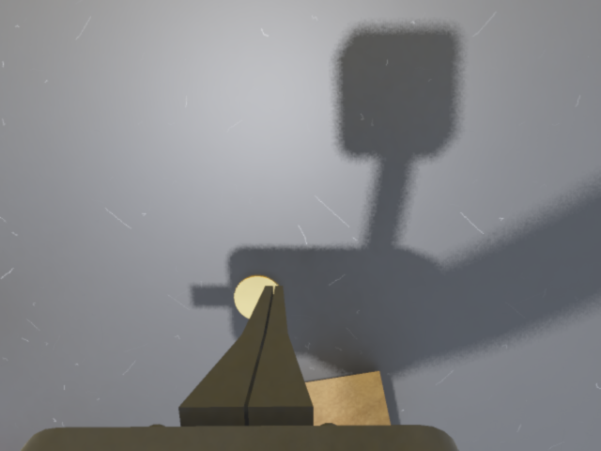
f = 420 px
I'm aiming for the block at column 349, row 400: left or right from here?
right
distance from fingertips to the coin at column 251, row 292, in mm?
23 millimetres
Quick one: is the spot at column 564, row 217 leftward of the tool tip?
no
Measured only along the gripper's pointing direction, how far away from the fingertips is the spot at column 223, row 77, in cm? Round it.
2 centimetres
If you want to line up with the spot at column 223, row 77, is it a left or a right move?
left
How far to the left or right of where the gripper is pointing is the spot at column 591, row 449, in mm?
160 millimetres right
